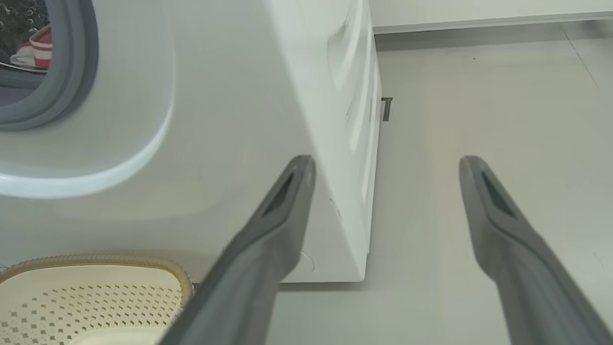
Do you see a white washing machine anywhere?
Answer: Yes
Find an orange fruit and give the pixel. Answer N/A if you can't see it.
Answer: N/A
